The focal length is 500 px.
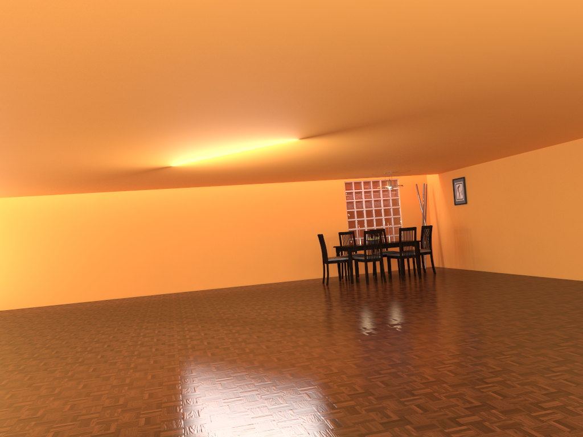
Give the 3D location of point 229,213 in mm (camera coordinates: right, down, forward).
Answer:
(-1070, -94, 8746)

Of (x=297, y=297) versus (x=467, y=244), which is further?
(x=467, y=244)

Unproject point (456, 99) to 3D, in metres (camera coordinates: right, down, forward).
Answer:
(1.16, -0.84, 3.55)

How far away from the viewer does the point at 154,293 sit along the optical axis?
27.5 ft

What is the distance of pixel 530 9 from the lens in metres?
2.09

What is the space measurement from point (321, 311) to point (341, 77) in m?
3.11

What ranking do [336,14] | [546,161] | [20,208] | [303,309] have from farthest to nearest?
[20,208] → [546,161] → [303,309] → [336,14]

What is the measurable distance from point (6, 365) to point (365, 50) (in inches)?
142

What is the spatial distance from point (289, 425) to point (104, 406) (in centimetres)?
113

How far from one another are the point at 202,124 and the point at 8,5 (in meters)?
2.03

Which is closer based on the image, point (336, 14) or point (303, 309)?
point (336, 14)

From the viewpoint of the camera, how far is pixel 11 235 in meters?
7.93

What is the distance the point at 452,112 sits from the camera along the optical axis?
4.00 meters

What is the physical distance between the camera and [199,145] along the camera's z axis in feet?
15.0

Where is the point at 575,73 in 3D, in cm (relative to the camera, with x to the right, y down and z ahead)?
(176, -90, 312)

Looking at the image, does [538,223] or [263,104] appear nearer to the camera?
[263,104]

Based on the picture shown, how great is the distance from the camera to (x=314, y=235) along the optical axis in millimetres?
9087

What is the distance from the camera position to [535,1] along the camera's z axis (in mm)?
2014

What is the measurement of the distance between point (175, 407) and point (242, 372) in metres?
0.63

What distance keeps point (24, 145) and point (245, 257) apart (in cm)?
514

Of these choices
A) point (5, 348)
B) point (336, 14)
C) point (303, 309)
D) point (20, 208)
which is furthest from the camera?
point (20, 208)

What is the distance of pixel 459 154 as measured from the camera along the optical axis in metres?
6.63

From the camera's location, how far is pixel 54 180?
6070 mm
